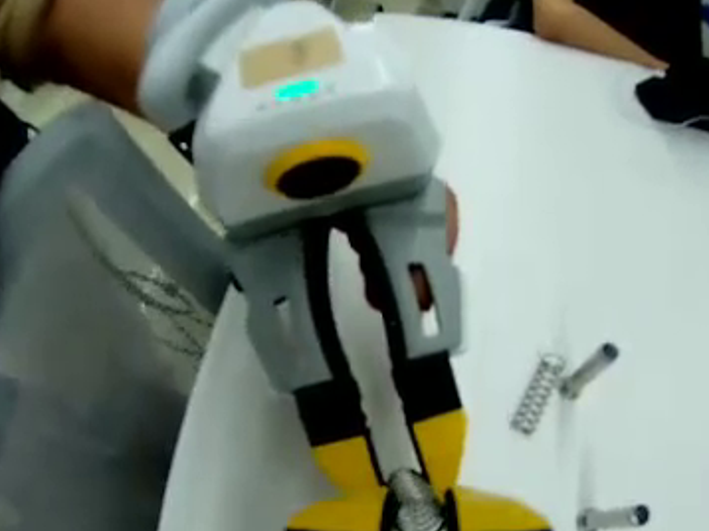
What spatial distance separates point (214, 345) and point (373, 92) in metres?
0.22

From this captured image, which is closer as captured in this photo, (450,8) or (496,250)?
(496,250)

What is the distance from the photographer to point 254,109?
0.09 metres

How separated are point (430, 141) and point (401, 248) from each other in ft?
0.15

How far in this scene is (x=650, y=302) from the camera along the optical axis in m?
0.26

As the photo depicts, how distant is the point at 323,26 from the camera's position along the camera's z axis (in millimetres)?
96

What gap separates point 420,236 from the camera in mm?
150

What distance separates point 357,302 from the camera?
275 mm

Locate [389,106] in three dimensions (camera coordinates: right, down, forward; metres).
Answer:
(0.007, -0.037, 0.093)

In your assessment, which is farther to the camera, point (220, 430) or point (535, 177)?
point (535, 177)

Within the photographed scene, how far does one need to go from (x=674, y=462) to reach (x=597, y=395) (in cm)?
7.7

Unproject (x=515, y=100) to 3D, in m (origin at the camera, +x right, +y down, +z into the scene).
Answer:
(0.174, -0.190, 0.418)

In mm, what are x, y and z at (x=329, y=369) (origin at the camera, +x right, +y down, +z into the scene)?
(-9, 37, 146)

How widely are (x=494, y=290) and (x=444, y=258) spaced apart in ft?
0.47

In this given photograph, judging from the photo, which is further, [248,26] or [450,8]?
[450,8]

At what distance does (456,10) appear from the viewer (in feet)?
7.42

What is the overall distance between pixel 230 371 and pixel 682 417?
30.6 cm

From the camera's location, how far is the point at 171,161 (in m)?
1.62

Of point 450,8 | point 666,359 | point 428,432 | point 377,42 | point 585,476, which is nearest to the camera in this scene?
point 377,42

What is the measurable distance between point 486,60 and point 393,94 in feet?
1.55

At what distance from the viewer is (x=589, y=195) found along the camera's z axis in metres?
0.33

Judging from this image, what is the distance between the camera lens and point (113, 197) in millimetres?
225

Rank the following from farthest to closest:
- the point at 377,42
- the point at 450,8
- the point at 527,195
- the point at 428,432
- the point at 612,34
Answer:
the point at 450,8, the point at 612,34, the point at 527,195, the point at 428,432, the point at 377,42
